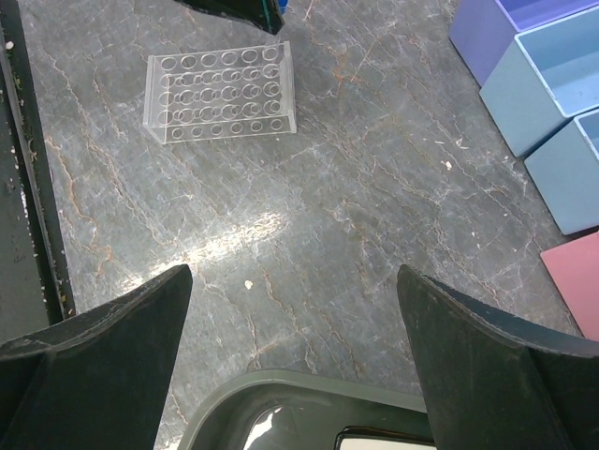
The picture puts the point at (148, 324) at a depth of 10.9 centimeters.
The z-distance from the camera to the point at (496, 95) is 31.0 centimeters.
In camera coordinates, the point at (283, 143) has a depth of 34.0 centimeters.
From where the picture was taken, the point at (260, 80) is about 35.7 centimeters away.
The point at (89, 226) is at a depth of 33.4 centimeters.
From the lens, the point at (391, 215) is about 31.4 centimeters away.
